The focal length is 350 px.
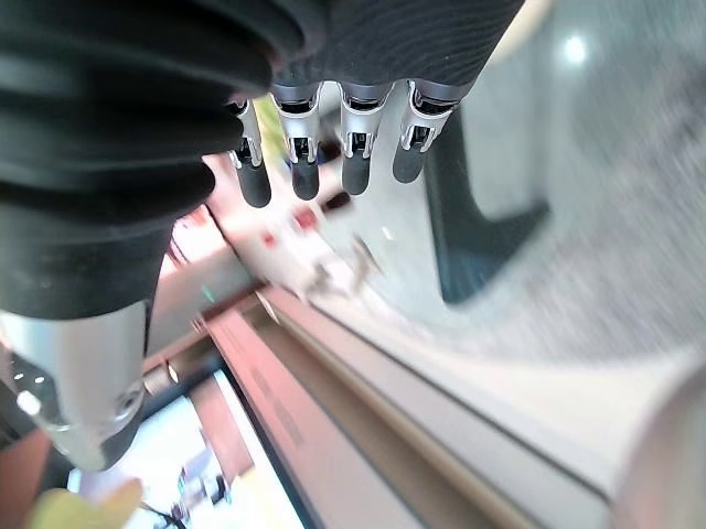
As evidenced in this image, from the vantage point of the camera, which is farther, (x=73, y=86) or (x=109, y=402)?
(x=109, y=402)

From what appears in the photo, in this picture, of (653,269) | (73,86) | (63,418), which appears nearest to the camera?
(73,86)

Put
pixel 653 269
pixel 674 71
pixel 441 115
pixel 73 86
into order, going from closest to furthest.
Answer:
pixel 73 86 → pixel 441 115 → pixel 674 71 → pixel 653 269

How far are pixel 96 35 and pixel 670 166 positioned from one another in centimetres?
26.8

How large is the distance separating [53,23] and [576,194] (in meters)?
0.288

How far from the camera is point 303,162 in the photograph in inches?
6.32

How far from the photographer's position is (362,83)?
90 mm

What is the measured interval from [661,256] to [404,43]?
248 mm

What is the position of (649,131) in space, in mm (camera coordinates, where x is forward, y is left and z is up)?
(191, -174, 84)

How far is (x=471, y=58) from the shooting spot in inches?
2.99

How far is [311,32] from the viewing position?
0.191 feet

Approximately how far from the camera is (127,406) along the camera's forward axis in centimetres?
7.1

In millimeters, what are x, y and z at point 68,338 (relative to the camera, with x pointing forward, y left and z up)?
(54, 42, -9)

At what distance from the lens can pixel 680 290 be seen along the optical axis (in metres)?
0.224

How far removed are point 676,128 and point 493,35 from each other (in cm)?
18.6

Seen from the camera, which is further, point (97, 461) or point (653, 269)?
point (653, 269)

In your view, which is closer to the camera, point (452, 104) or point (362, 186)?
point (452, 104)

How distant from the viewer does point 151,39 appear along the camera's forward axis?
0.129 ft

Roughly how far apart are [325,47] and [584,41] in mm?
206

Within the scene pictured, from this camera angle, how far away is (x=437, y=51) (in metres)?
0.075

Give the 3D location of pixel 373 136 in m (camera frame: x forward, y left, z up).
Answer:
(0.151, -0.016, 0.064)

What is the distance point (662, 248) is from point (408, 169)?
7.45 inches

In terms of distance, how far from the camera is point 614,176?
21.8 centimetres
